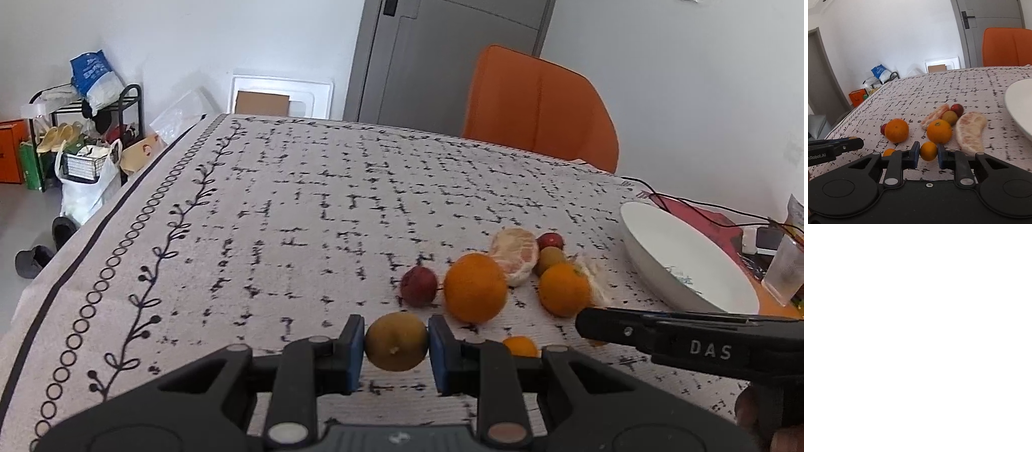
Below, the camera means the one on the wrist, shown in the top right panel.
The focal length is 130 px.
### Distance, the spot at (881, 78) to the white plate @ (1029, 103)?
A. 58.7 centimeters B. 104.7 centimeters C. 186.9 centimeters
C. 186.9 centimeters

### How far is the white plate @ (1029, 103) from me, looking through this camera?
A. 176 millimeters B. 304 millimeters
A. 176 millimeters

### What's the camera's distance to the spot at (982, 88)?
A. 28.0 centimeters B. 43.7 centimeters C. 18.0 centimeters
A. 28.0 centimeters

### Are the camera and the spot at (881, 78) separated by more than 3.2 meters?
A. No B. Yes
A. No

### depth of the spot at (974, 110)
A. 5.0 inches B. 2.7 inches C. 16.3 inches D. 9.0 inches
D. 9.0 inches

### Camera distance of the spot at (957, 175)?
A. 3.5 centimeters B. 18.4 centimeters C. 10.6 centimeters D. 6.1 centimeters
D. 6.1 centimeters

